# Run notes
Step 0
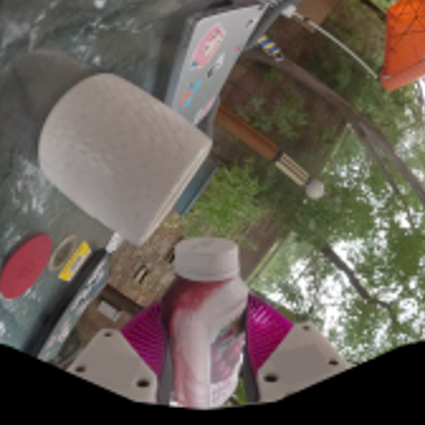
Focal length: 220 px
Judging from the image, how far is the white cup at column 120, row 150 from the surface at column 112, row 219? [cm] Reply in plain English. It comes to 3.8 cm.
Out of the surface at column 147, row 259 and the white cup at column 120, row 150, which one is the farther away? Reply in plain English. The surface at column 147, row 259 is further.
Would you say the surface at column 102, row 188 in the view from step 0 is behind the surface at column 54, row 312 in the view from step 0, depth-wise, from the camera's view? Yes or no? No.
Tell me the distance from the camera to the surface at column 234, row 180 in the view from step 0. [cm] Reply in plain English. Close to 49.3 cm.
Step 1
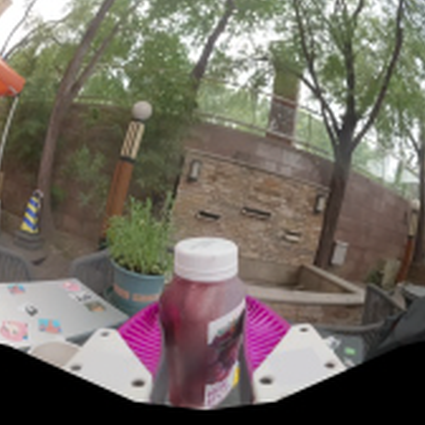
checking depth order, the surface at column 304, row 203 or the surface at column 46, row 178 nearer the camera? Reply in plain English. The surface at column 46, row 178 is nearer the lens.
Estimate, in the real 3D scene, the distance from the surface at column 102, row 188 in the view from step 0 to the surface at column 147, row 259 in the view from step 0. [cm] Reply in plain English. Somewhere around 337.3 cm.
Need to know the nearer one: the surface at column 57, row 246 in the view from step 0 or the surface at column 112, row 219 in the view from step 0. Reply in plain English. That would be the surface at column 112, row 219 in the view from step 0.
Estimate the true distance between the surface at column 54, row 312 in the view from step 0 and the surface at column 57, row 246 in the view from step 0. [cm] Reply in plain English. roughly 22.8 cm
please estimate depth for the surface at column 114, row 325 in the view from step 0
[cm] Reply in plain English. Maybe 350.8 cm.
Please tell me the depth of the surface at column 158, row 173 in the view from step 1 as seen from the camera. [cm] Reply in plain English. I'd estimate 270.8 cm.
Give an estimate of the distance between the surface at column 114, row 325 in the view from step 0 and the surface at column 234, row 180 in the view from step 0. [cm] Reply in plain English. Somewhere around 419.2 cm.
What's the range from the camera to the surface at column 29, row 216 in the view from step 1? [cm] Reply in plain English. The surface at column 29, row 216 in the view from step 1 sits about 205.4 cm away.
